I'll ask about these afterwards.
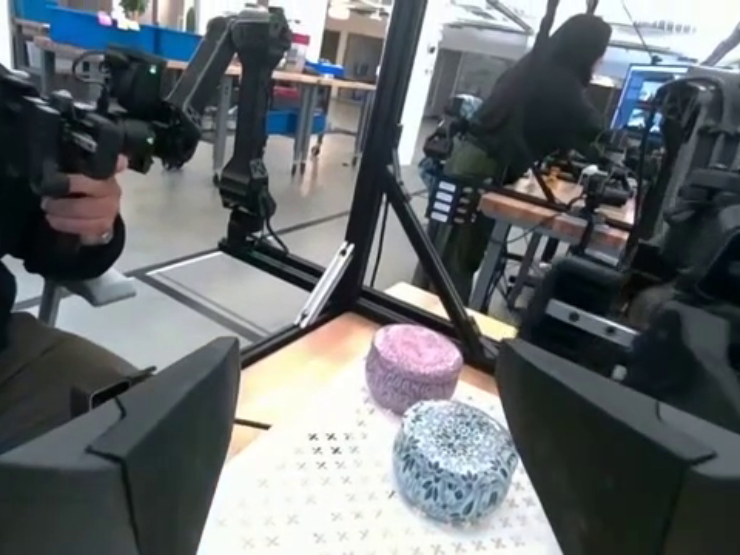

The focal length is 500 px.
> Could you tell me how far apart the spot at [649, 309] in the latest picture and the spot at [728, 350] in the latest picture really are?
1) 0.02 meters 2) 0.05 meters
2)
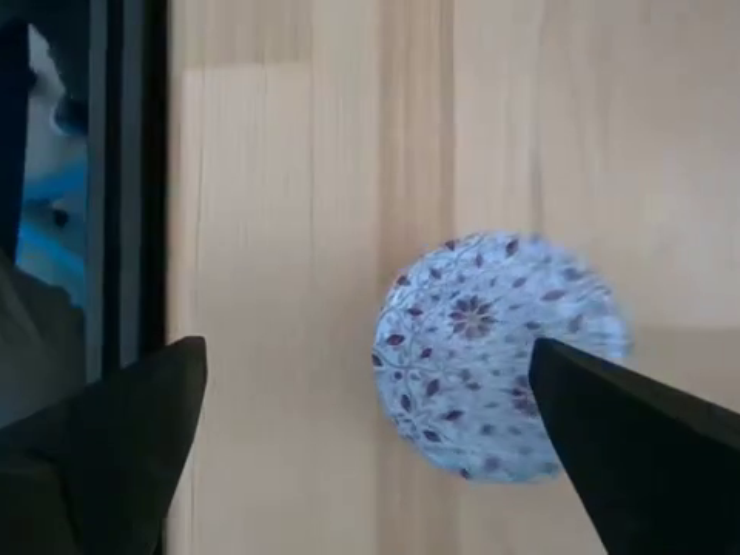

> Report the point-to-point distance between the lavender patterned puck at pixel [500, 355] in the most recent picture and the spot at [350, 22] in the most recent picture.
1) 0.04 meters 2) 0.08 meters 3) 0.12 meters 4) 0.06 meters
3)
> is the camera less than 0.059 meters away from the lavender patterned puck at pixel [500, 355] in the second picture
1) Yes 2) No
2)
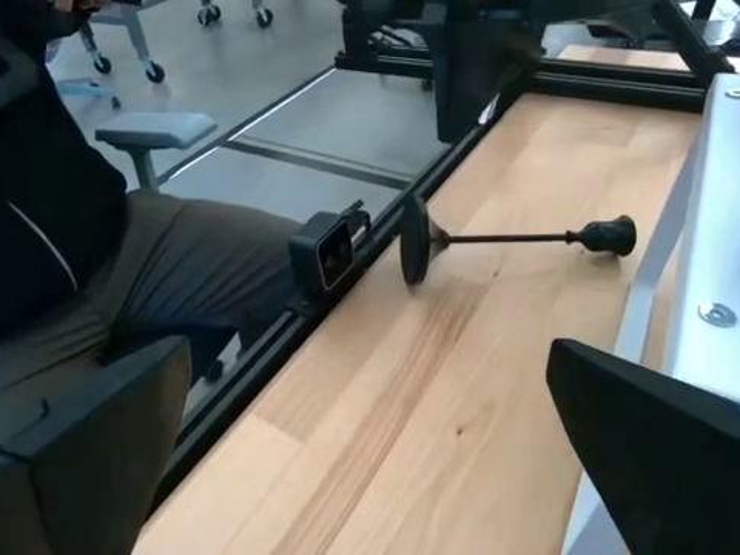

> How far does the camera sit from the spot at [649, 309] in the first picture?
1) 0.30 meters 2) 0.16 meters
1)
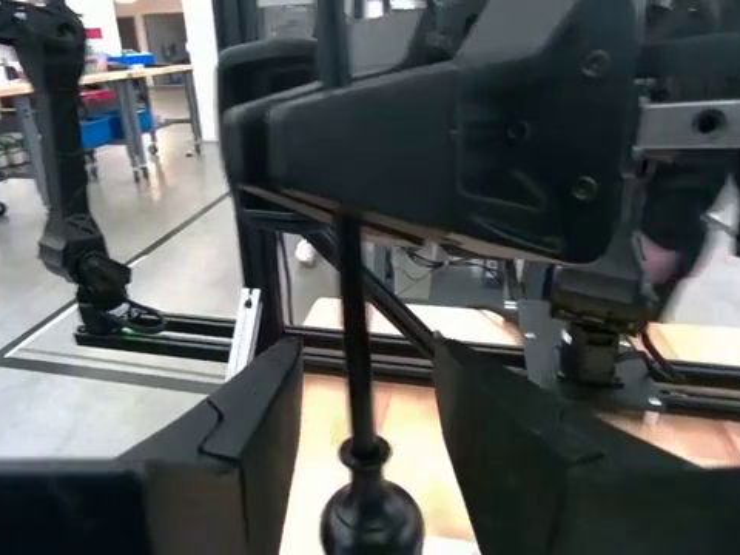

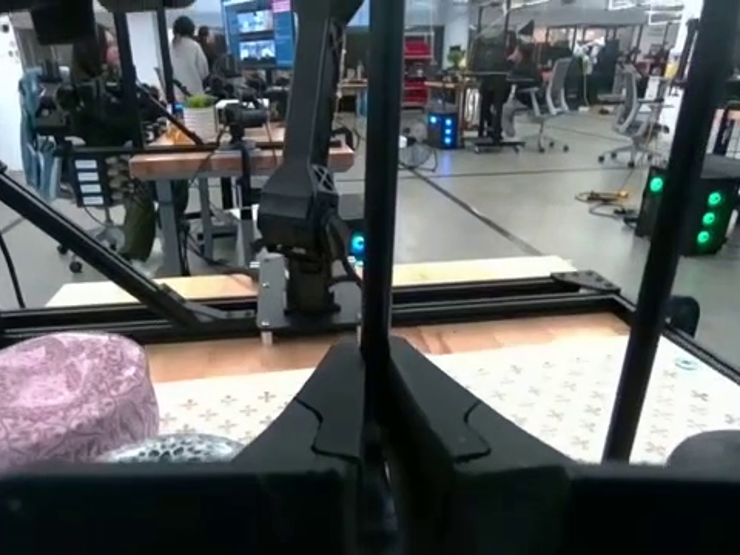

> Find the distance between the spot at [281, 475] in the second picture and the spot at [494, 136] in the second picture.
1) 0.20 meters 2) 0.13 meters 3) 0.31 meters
2)
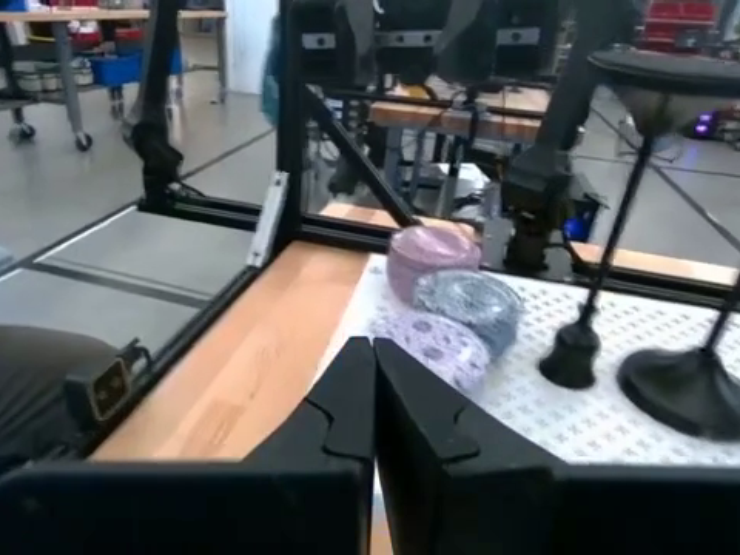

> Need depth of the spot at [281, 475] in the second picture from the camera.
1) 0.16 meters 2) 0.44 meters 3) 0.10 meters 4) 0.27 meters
1)
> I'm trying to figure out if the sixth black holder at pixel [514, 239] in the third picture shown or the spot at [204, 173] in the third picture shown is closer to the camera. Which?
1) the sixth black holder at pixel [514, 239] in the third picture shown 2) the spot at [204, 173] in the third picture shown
1)
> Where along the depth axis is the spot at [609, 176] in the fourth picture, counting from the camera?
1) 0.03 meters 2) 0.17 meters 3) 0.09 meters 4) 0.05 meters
3)
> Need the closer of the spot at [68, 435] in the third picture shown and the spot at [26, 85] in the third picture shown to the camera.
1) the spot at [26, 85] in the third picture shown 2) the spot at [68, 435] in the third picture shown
2)
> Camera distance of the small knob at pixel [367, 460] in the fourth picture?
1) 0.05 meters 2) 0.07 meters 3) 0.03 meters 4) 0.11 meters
4)
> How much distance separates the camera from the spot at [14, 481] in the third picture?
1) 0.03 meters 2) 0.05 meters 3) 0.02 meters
2)
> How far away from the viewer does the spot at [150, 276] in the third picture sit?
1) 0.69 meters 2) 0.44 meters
1)
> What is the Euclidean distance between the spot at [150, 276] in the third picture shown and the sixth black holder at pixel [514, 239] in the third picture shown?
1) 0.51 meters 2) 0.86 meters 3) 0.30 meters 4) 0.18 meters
1)
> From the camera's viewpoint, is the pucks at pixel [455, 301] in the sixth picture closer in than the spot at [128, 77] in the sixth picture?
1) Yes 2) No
1)
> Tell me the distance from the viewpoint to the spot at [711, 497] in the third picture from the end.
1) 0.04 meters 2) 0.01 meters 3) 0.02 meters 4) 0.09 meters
1)
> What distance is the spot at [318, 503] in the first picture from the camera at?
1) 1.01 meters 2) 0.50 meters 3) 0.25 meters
3)
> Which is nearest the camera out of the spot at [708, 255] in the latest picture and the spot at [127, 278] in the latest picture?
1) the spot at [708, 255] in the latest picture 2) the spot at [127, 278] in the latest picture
2)
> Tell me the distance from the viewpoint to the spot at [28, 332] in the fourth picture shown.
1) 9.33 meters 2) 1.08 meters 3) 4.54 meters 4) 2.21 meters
4)
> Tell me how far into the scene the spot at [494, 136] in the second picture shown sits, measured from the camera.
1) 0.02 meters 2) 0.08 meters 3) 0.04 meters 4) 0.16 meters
4)
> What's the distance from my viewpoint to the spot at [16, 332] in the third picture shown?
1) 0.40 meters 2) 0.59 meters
2)
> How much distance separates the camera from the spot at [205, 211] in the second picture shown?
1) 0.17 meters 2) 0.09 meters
1)
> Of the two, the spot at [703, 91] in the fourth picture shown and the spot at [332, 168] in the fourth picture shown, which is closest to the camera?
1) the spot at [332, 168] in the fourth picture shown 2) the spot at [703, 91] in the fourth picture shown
1)
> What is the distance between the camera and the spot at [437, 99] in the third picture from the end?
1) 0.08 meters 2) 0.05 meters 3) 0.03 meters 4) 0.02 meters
1)
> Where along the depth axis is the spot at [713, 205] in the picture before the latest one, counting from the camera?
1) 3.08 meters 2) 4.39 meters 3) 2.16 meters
1)
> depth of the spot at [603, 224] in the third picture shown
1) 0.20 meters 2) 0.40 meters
2)
